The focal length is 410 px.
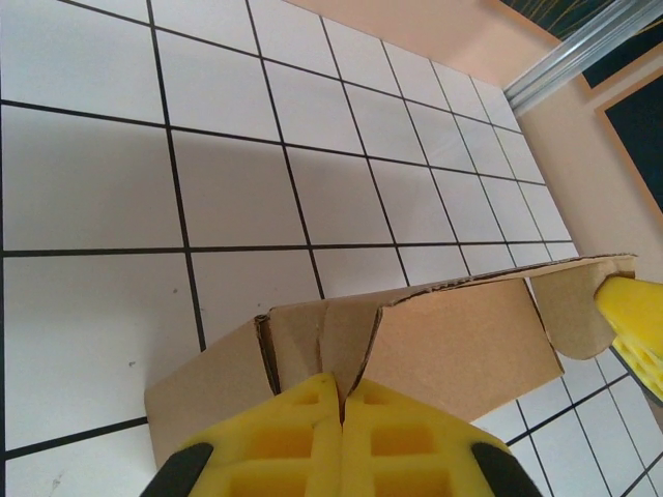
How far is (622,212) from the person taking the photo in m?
0.62

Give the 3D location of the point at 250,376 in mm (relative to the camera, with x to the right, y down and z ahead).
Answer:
(-26, 41, 132)

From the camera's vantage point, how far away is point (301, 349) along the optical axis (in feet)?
0.35

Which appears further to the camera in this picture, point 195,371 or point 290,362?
point 195,371

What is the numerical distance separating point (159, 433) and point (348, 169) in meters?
0.28

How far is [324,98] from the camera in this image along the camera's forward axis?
42.4 cm

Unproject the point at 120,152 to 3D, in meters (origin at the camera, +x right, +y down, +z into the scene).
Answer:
(-0.142, -0.066, 0.276)

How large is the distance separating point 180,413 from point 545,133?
0.73 meters

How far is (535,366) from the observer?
183 mm

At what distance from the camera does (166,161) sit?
0.29m

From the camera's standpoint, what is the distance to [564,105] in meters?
0.68

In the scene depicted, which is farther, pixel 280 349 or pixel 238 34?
pixel 238 34

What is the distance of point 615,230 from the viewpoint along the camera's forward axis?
62.1 cm

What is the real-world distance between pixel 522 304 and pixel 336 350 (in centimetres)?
13.2

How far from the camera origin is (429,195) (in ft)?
1.52

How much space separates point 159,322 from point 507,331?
0.635 ft

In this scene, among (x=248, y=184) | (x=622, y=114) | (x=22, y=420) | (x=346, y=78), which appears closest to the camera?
(x=22, y=420)

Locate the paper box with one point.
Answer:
[456, 342]
